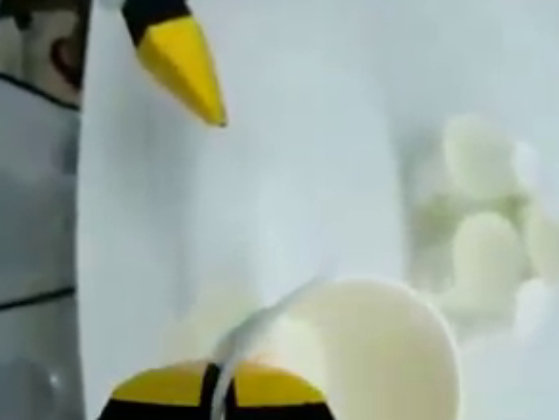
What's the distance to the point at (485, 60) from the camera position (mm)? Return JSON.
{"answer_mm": 444}
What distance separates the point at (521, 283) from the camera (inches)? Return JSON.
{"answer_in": 10.7}
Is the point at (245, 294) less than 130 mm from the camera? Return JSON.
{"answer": false}
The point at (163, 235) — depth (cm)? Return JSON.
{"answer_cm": 31.3}
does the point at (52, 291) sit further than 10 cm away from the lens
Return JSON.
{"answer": true}
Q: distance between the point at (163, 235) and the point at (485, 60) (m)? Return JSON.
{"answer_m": 0.436}
